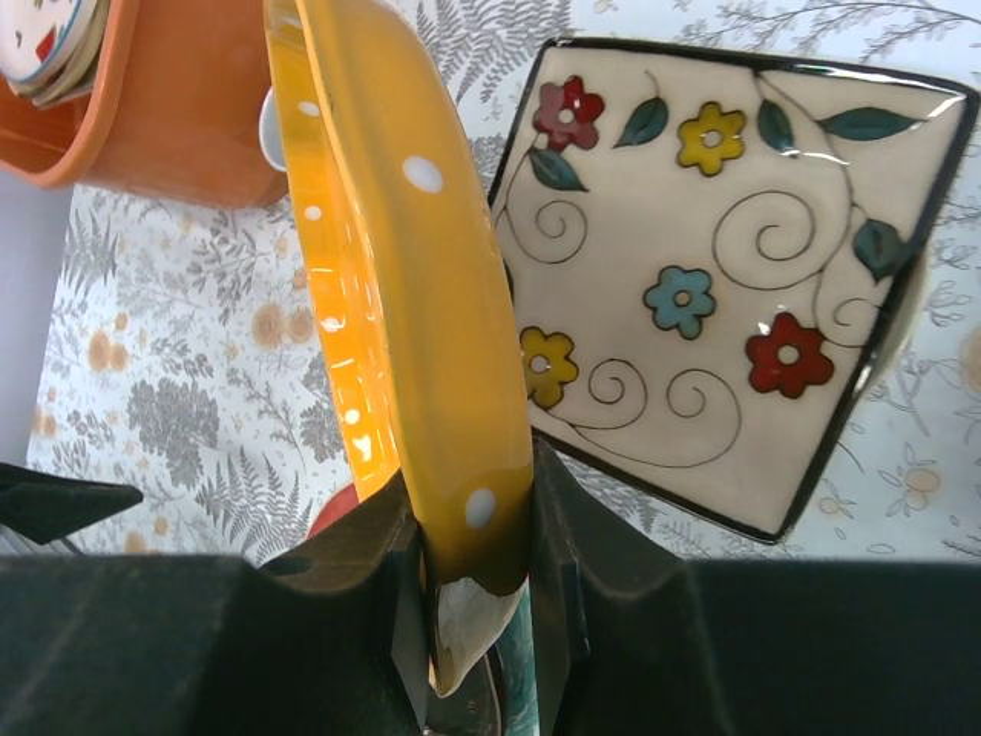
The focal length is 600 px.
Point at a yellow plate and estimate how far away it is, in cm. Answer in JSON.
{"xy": [393, 221], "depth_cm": 9.1}
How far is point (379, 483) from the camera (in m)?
0.237
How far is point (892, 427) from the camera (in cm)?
29.0
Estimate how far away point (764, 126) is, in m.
0.282
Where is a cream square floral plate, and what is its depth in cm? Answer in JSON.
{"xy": [713, 215], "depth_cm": 29.5}
